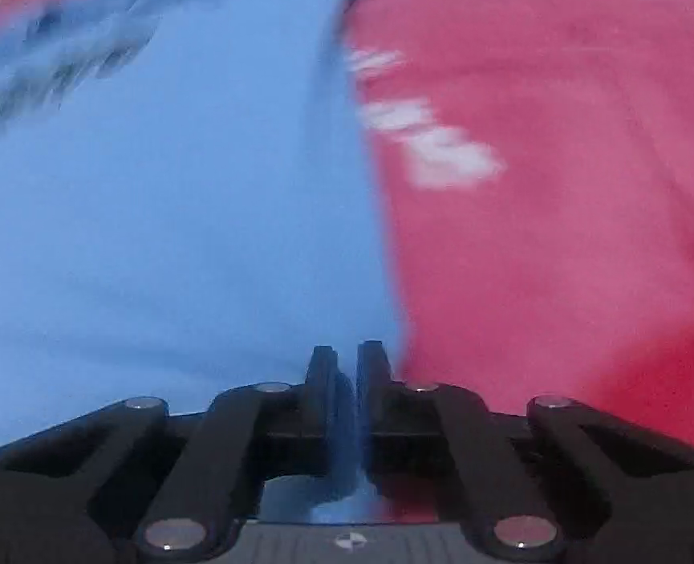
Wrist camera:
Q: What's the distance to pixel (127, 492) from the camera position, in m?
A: approx. 0.08 m
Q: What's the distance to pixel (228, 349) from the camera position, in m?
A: approx. 0.17 m
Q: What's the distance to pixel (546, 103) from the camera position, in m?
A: approx. 0.22 m
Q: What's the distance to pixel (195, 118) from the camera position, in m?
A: approx. 0.27 m
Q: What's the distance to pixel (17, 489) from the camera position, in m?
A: approx. 0.07 m
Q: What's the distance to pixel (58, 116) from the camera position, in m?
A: approx. 0.31 m
